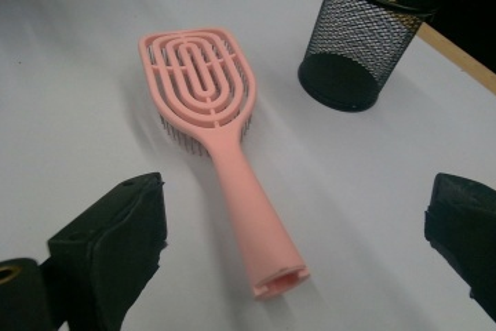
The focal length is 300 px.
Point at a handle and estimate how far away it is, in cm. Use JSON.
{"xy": [277, 271], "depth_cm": 14.0}
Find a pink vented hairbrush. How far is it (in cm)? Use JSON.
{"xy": [200, 76], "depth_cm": 22.0}
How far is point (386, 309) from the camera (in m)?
0.177
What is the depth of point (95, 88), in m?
0.231
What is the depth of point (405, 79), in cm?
33.4
